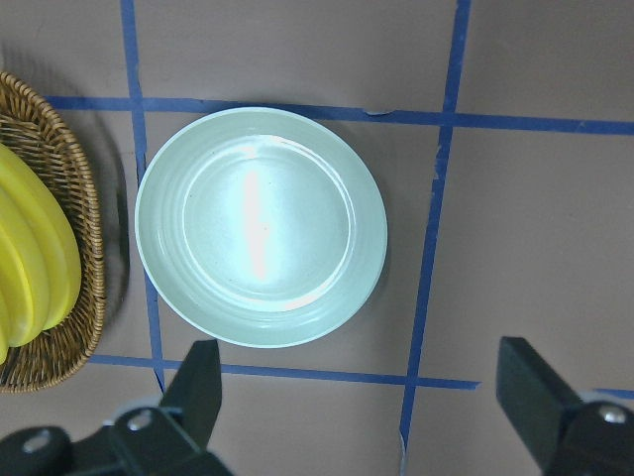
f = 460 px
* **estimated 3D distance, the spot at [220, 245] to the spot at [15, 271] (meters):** 0.144
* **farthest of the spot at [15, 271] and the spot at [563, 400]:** spot at [15, 271]
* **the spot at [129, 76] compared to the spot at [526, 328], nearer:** spot at [129, 76]
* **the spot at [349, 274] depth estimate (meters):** 0.381
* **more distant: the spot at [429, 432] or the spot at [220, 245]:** spot at [429, 432]
